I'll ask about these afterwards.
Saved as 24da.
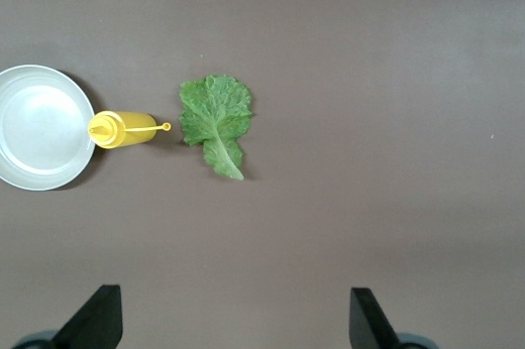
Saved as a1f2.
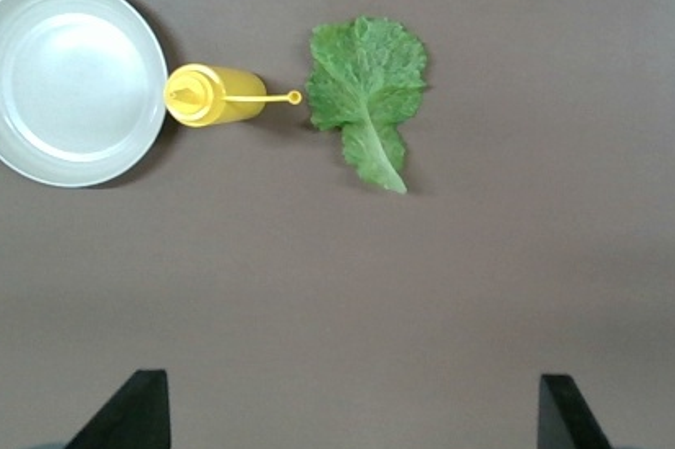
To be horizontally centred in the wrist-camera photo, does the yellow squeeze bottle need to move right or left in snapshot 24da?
right
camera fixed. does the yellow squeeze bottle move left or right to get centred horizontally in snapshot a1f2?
right
